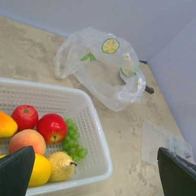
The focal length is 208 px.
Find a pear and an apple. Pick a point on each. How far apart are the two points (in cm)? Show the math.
Pear: at (61, 166), depth ~ 46.1 cm
Apple: at (51, 127), depth ~ 50.8 cm
Gap across the image ~ 9.1 cm
Depth gap = 50.8 - 46.1 = 4.7 cm
Total distance = sqrt(gap across the image**2 + depth gap**2) = sqrt(9.1**2 + 4.7**2) = 10.2 cm
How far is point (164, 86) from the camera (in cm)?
116.4
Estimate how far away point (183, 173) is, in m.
0.099
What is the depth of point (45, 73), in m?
0.699
